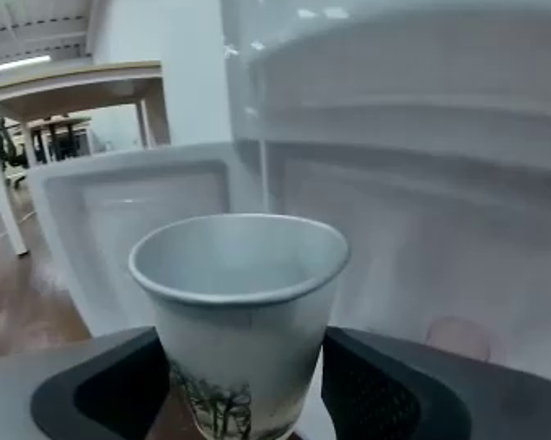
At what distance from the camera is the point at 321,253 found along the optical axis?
0.091 metres

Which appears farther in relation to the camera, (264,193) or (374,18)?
(264,193)

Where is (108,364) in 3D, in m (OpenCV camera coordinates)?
(-0.042, 0.038, 0.050)

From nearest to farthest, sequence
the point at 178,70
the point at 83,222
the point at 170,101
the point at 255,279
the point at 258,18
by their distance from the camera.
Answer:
the point at 255,279 < the point at 258,18 < the point at 83,222 < the point at 178,70 < the point at 170,101

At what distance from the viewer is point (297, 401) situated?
8.0cm

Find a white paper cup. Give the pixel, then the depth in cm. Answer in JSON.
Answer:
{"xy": [240, 316], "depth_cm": 5.4}

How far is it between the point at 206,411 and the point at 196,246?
2.46 inches

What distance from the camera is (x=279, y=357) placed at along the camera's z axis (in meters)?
0.063

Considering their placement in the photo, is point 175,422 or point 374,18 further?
point 175,422

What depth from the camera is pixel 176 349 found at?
6.2cm

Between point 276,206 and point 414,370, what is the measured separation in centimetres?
18.2

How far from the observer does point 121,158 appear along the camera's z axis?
0.705 feet

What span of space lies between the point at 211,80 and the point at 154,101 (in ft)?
4.495

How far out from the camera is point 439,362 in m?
0.055

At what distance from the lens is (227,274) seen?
0.103 metres

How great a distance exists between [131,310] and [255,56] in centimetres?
39.0

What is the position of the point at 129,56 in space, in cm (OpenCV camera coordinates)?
(-120.6, -139.0, 162.2)

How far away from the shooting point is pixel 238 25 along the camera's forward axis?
0.152 m
